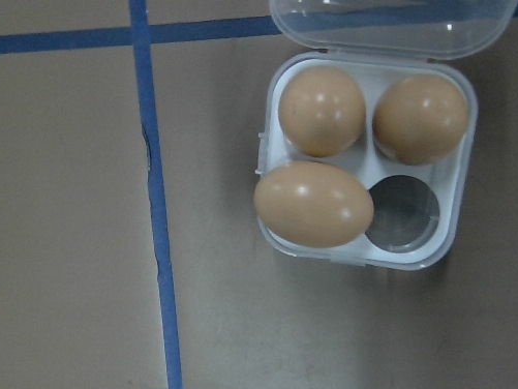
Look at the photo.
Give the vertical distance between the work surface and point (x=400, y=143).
about 51 mm

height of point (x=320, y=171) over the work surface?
about 54 mm

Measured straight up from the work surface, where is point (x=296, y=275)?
about 0 mm

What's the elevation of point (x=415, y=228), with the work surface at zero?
about 17 mm

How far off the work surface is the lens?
about 281 mm

